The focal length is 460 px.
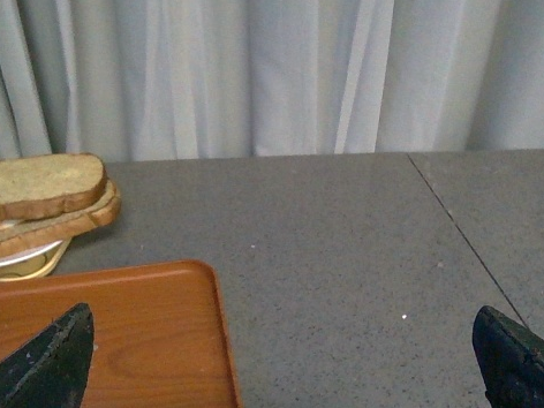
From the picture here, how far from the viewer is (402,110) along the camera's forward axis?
2.188ft

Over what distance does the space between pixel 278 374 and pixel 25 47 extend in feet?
1.692

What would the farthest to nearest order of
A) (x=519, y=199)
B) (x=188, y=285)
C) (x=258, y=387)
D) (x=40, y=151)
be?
1. (x=40, y=151)
2. (x=519, y=199)
3. (x=188, y=285)
4. (x=258, y=387)

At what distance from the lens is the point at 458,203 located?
1.962ft

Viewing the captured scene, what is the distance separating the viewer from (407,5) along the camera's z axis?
58.5 centimetres

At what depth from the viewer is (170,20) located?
56.9 cm

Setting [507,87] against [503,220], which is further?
[507,87]

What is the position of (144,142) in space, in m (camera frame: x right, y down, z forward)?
(-0.188, -0.091, 0.668)

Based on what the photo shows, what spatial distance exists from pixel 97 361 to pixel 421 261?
33.7cm

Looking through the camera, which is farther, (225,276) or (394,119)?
(394,119)

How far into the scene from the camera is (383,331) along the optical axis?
0.412 metres

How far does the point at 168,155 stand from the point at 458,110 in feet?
1.434

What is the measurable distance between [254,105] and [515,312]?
1.355 feet

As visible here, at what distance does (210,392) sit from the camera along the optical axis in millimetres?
351

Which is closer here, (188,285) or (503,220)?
(188,285)

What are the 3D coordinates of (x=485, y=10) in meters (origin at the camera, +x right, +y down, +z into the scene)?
(0.281, -0.255, 0.624)

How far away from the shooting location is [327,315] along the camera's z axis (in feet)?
1.397

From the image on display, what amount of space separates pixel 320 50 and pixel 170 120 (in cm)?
22.9

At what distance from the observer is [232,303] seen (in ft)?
1.426

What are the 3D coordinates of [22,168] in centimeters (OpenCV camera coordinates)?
(-27.9, -3.9, 49.6)

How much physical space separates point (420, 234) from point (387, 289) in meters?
0.110

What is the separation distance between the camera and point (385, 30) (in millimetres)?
587

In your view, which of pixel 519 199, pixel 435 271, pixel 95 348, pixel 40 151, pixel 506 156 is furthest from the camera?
pixel 506 156
